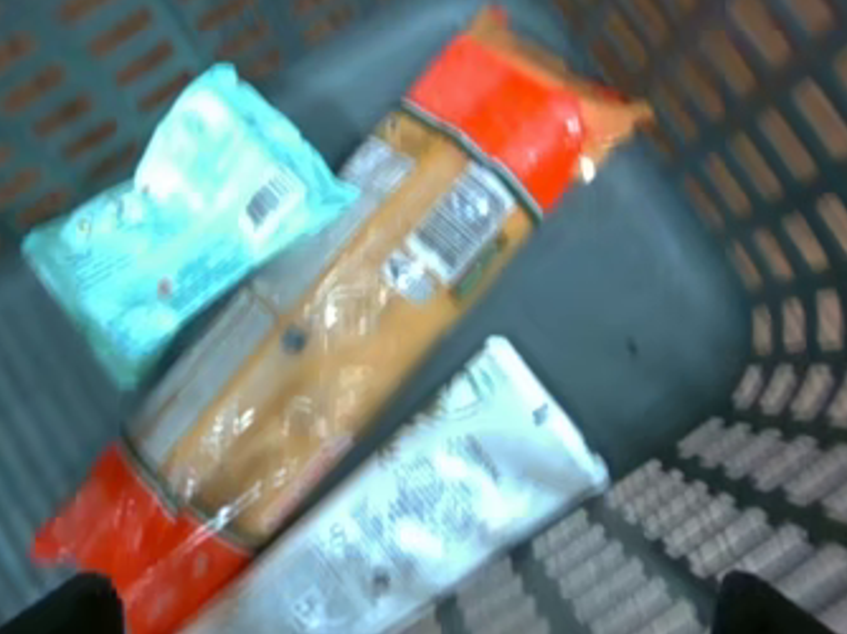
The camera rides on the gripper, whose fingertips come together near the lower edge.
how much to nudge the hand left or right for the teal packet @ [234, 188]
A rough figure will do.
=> Left: 69 millimeters.
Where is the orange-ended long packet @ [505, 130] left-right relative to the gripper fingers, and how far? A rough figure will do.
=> Right: 41 millimeters.
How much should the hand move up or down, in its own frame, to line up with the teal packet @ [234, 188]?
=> Down: 25 millimeters.
